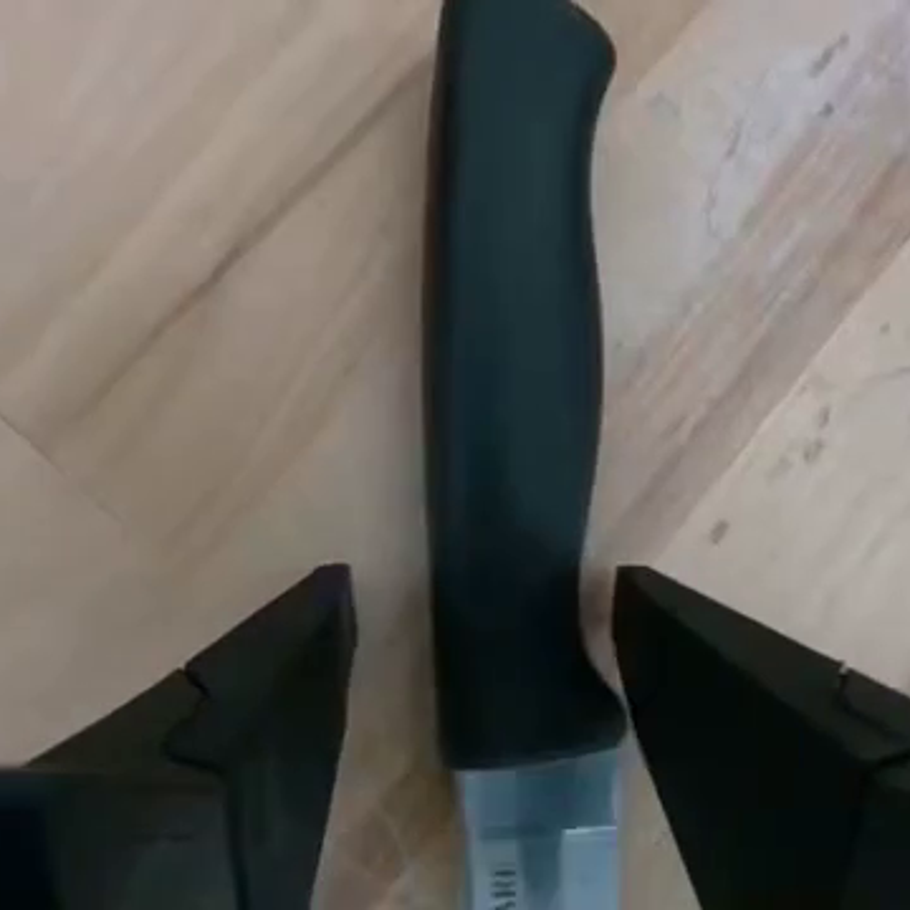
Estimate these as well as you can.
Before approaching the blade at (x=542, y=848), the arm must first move 0.6 cm right and 2.0 cm down.
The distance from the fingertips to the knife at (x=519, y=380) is 3.2 cm.
